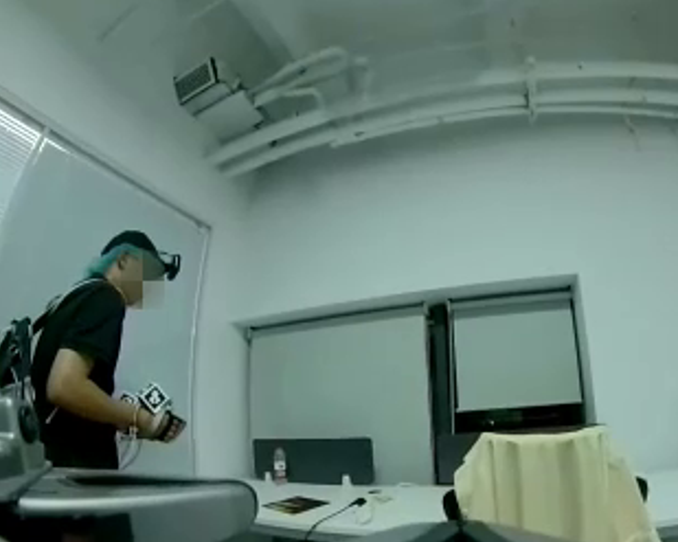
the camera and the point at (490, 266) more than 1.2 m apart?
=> yep
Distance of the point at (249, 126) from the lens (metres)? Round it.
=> 2.4 m
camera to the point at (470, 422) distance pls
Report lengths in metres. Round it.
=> 1.5 m
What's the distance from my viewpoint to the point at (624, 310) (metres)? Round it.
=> 1.2 m
